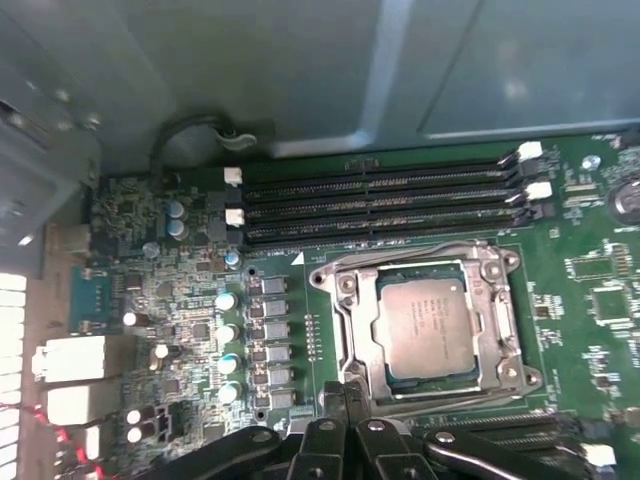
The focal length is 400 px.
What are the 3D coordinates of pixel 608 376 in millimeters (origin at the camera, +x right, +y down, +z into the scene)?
(134, 61, 182)

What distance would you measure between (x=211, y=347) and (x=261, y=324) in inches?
1.02

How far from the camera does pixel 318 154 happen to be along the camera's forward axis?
208mm

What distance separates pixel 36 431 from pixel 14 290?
0.182ft

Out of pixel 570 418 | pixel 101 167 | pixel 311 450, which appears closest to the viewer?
pixel 311 450

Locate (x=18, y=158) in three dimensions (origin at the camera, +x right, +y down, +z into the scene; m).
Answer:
(-0.096, -0.028, 0.125)

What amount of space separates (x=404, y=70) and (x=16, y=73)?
5.10 inches

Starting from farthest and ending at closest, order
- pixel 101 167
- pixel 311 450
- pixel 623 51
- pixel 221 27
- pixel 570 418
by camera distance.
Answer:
pixel 101 167 > pixel 570 418 > pixel 623 51 > pixel 221 27 > pixel 311 450

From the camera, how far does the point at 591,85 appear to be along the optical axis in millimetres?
166

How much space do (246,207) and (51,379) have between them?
108 millimetres

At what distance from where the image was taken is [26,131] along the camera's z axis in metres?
0.125

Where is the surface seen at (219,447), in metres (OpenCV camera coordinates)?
(-0.025, 0.050, 0.098)

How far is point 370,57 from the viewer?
141 millimetres

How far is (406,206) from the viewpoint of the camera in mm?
197

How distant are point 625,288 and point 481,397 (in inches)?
3.56

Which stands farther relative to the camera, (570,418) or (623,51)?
(570,418)

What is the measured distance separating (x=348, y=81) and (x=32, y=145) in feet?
0.371

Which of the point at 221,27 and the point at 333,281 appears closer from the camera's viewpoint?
the point at 221,27

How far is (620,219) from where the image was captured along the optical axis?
0.641 feet

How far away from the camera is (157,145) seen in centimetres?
16.8

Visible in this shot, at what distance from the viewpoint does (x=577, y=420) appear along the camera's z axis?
0.168 metres

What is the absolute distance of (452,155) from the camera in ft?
0.671

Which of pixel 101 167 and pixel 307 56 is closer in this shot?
pixel 307 56
